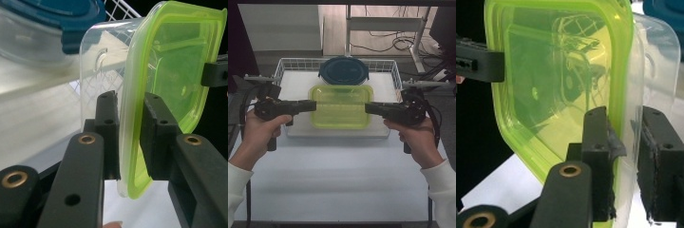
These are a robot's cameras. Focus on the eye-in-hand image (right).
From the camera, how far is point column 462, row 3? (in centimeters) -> approximately 104.7 cm
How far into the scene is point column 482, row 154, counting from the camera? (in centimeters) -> approximately 137.8 cm
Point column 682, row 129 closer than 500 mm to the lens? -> yes
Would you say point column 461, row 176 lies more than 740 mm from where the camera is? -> yes
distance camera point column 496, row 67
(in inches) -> approximately 8.3 in
